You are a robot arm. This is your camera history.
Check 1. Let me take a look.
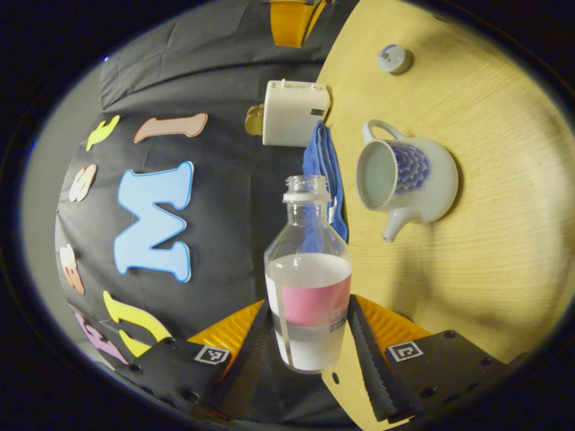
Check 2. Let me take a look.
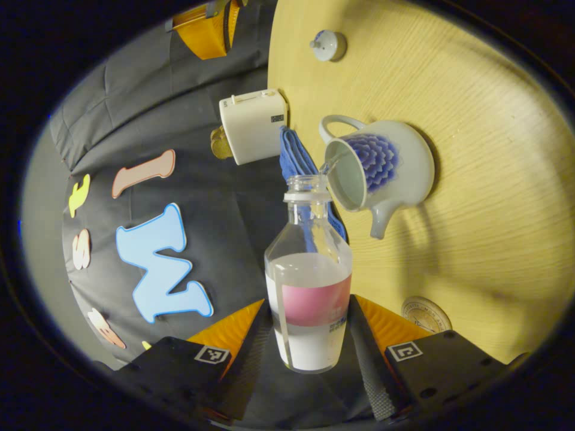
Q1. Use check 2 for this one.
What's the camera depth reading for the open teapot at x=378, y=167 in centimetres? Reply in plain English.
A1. Depth: 10.7 cm.

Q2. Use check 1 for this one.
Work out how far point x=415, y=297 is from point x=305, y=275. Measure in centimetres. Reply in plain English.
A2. The distance is about 15.0 cm.

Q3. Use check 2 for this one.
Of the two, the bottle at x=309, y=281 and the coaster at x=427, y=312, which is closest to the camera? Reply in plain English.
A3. The bottle, I think.

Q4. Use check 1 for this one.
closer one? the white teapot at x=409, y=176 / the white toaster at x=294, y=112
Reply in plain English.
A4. The nearer one is the white teapot.

